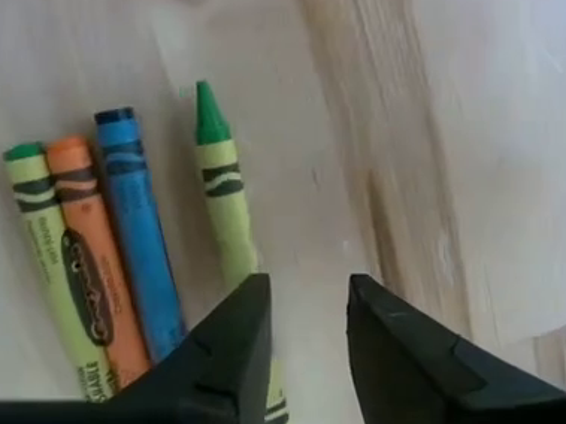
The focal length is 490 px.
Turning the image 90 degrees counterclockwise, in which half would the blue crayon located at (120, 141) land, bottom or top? bottom
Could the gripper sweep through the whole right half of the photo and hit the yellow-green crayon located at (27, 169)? no
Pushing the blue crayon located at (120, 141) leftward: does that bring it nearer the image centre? no
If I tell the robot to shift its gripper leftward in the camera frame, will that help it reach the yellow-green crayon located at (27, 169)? yes
